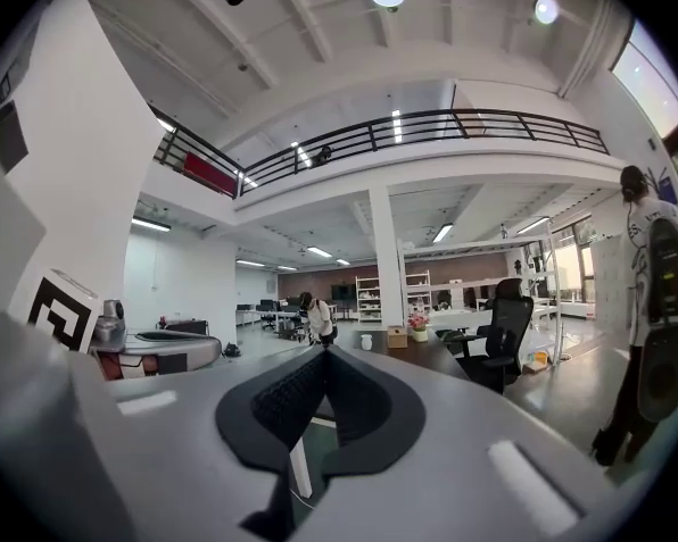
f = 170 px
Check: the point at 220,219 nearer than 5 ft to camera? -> no
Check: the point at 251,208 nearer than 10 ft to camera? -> yes
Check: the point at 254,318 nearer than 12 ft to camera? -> no
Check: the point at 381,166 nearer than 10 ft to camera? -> yes
